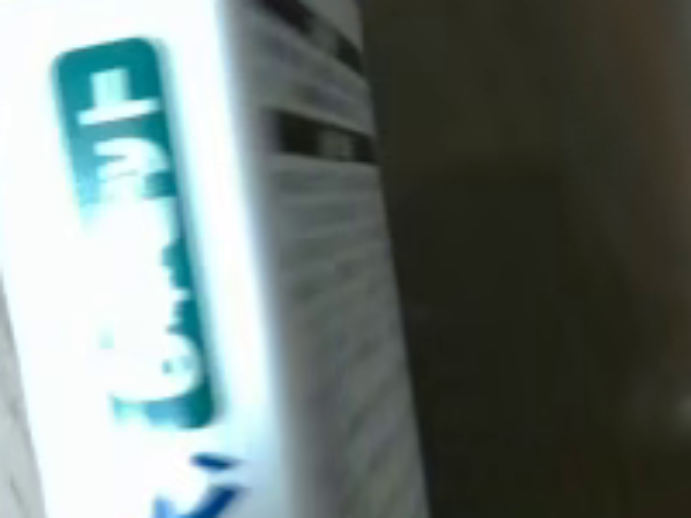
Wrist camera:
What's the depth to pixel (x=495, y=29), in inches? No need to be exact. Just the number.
6
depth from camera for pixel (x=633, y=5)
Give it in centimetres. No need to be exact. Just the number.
15
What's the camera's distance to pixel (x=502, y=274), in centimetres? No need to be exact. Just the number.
16
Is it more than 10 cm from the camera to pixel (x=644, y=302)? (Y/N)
Y
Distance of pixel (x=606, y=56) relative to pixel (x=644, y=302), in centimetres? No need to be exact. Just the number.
3
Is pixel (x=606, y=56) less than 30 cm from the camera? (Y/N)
Y
